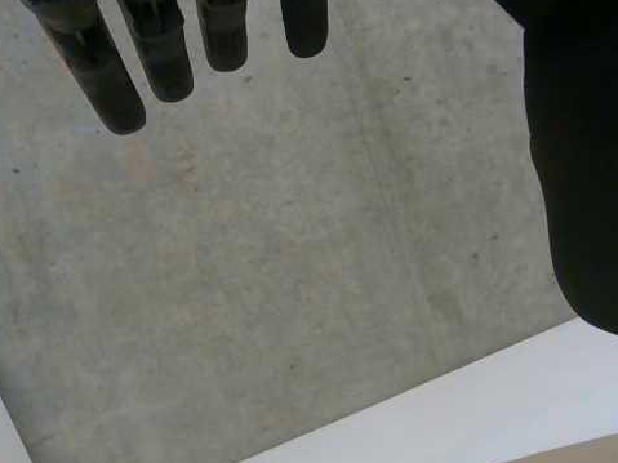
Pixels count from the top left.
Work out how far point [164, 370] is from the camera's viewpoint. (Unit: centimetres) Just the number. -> 68.4
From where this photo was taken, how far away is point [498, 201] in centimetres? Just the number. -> 74.5
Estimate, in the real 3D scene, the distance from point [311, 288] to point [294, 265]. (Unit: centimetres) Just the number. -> 4.1
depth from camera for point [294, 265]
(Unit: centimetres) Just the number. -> 70.2
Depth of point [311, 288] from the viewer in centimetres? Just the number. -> 70.8
